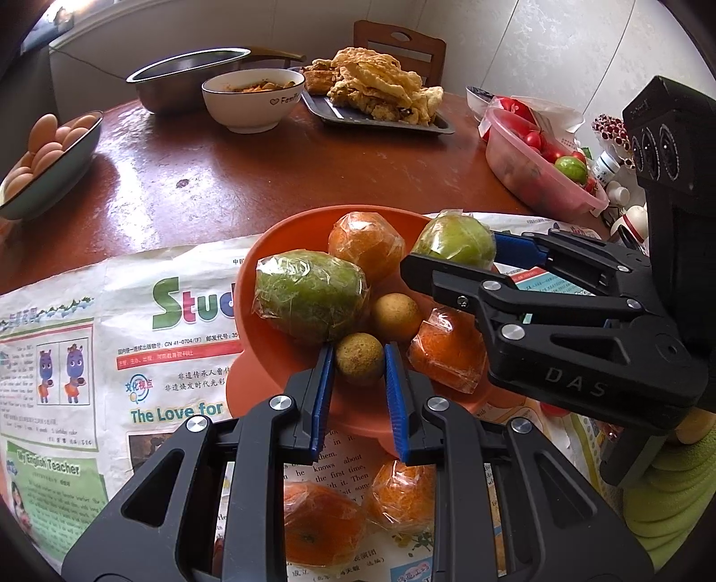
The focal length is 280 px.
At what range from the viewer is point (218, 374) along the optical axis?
0.119m

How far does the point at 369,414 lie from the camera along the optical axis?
11.3cm

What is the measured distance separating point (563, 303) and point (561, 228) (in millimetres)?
263

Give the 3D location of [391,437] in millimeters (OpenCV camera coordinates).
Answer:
(14, 61, 99)

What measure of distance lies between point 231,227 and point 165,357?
9.9 cm

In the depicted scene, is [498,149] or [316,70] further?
[316,70]

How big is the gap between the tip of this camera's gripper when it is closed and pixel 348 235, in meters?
0.062

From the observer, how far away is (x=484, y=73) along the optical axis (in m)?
0.710

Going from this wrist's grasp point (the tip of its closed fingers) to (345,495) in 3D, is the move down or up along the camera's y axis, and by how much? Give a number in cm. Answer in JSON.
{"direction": "down", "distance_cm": 6.3}

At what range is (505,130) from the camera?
238 millimetres

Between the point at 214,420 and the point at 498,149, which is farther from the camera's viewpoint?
the point at 498,149

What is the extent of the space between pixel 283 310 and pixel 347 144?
8.82 inches

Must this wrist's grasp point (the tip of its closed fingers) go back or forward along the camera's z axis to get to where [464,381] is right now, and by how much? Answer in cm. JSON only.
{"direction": "back", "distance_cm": 2.0}

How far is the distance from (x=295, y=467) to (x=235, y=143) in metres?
0.279

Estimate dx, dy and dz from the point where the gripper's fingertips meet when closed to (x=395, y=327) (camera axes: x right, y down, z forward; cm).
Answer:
(1.9, -1.5, 0.3)

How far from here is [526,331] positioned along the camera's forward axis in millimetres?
66

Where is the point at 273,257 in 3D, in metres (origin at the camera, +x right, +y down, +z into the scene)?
(-0.038, -0.013, 0.121)

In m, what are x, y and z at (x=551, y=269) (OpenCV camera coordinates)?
(0.110, -0.010, 0.129)

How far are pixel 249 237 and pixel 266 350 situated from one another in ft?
0.278

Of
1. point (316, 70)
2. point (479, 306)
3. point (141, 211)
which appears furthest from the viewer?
point (316, 70)

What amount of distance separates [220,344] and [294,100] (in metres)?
0.244

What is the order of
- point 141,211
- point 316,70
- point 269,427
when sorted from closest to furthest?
point 269,427, point 141,211, point 316,70

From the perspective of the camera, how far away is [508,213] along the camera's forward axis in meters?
0.264

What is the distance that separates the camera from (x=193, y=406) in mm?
107

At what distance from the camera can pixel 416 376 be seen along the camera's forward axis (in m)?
0.096

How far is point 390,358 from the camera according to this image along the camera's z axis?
107 millimetres

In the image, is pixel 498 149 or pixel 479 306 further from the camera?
pixel 498 149
